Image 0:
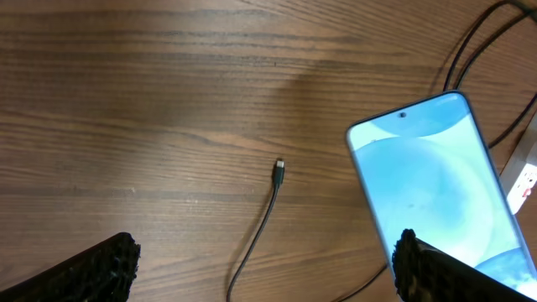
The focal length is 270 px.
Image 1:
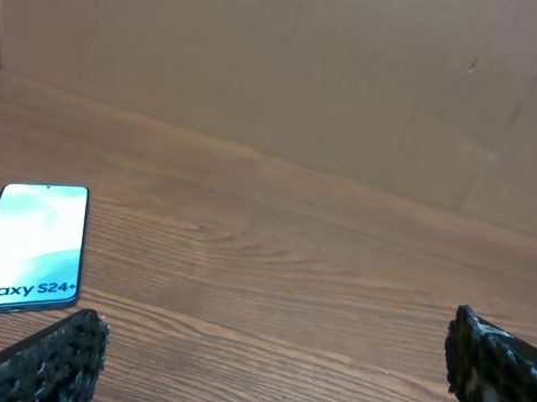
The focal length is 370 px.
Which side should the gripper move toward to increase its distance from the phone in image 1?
Right
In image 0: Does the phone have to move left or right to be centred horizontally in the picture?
Left
